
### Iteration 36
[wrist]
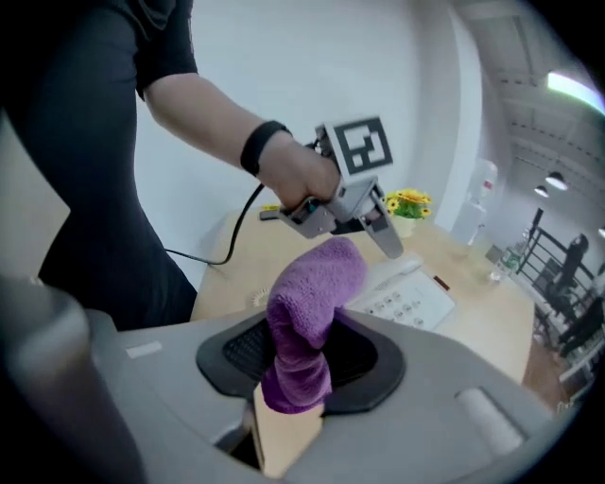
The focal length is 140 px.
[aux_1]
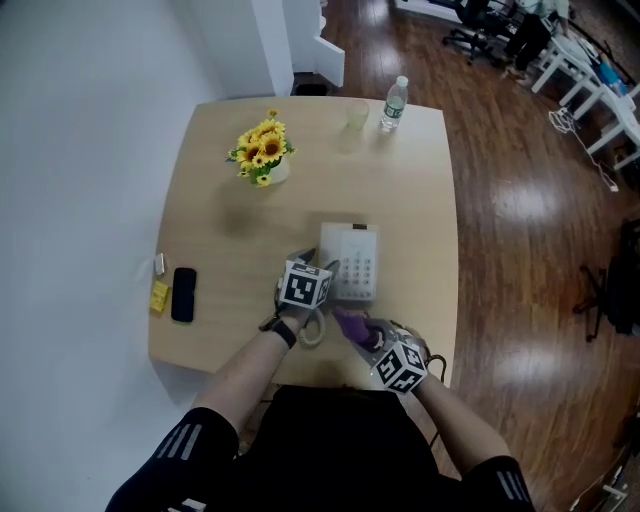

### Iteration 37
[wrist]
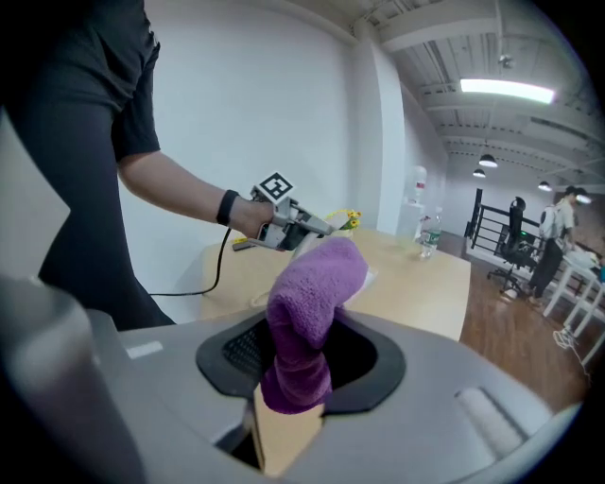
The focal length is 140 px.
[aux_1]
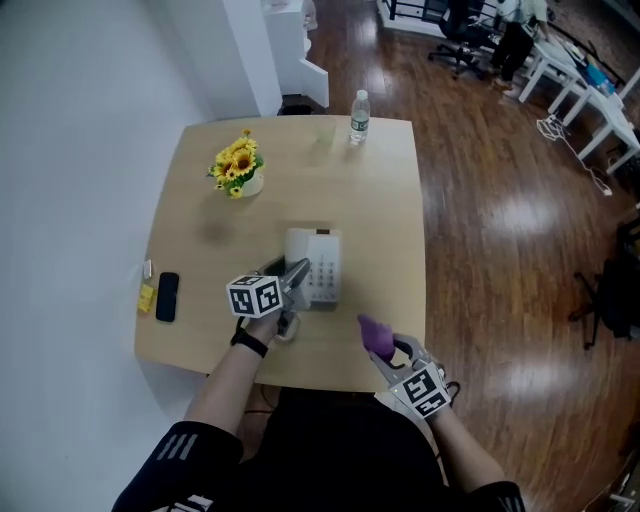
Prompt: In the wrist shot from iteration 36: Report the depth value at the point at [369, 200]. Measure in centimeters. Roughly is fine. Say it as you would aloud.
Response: Fifteen centimetres.

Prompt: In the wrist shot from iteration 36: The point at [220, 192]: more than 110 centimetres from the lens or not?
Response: Nope.

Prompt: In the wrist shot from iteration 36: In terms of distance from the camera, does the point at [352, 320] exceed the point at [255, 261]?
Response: Nope.

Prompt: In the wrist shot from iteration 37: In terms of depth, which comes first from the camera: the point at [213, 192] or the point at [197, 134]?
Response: The point at [213, 192].

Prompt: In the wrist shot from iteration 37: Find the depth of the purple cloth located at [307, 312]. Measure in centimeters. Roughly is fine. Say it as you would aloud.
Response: Seven centimetres.

